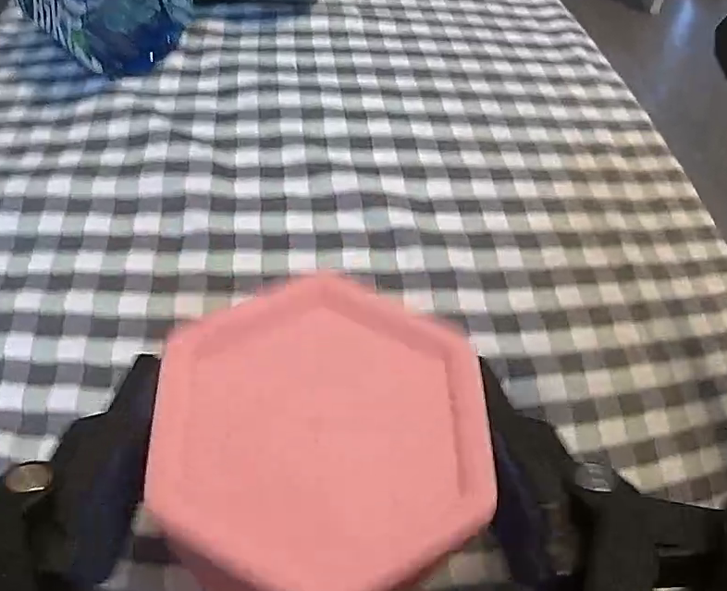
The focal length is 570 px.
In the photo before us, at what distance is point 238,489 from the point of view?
71 millimetres

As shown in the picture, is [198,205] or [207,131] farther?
[207,131]

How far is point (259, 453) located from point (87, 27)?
229mm

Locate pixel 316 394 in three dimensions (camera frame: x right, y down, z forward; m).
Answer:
(-0.007, 0.014, 0.082)

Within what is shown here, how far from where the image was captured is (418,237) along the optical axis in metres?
0.221

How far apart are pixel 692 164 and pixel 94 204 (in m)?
1.233

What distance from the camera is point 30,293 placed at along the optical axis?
7.26 inches

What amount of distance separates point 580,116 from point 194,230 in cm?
20.6

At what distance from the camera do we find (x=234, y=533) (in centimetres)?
6.7

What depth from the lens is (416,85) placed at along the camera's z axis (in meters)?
0.276

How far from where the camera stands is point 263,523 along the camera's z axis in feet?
0.226

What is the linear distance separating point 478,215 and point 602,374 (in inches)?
3.25

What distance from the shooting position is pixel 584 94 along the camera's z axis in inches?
11.48

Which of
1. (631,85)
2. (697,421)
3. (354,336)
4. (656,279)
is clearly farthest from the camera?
(631,85)

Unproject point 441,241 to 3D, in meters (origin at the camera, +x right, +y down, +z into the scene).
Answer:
(0.031, -0.021, 0.221)

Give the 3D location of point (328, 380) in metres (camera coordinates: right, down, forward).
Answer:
(-0.005, 0.013, 0.084)

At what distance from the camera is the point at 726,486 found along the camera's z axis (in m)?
0.172

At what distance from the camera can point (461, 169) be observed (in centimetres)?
24.6

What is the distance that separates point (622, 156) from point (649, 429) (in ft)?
0.480

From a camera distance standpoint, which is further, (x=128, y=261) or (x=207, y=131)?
(x=207, y=131)

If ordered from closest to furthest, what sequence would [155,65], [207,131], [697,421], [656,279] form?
[697,421] < [656,279] < [207,131] < [155,65]

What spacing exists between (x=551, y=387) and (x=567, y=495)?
0.389 feet

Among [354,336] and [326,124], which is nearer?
[354,336]
